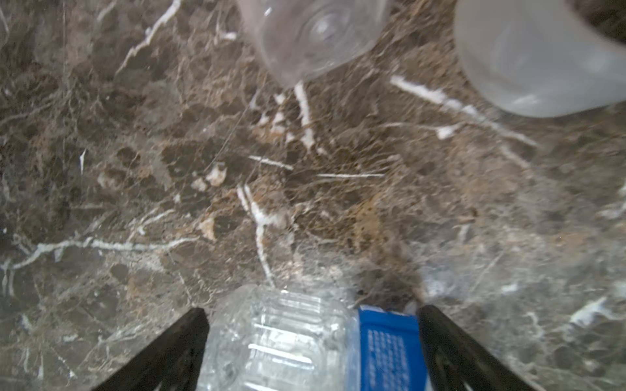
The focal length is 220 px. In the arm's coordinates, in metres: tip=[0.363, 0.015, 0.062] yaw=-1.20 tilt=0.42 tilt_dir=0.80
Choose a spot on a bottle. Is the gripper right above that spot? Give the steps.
Bottle: pixel (288, 341)
Going straight down, the gripper lands at: (324, 268)
Error right in the image ≈ -0.026 m
Error up in the image ≈ -0.050 m
Image right, in the arm's axes = (cos(yaw), sin(yaw)) = (cos(-1.20), sin(-1.20)) = (0.362, -0.932)
Image up, in the arm's axes = (-sin(yaw), cos(yaw)) = (0.932, 0.362)
Move = error right × image right + error up × image up = -0.026 × (0.362, -0.932) + (-0.050) × (0.932, 0.362) = (-0.056, 0.006) m
Goal = tip + move = (0.363, 0.015) + (-0.056, 0.006) = (0.307, 0.021) m
Distance to move = √((-0.056)² + 0.006²) = 0.056 m
Lined up (within 0.02 m)? 0.056 ≥ 0.02, so no
